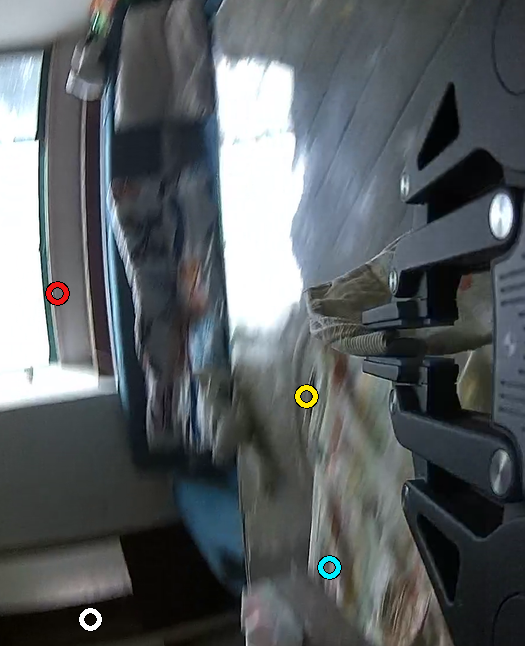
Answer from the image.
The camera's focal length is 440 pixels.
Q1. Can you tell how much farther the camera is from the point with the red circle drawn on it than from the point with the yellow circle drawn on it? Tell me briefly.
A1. Approximately 183.1 cm.

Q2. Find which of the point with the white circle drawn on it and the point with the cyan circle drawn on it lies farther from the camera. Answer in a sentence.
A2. Farther: the point with the white circle drawn on it

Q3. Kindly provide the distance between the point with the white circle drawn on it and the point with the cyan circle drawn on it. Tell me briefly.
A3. 263.4 cm

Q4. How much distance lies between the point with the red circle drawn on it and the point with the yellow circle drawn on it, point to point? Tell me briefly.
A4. Close to 222.1 cm.

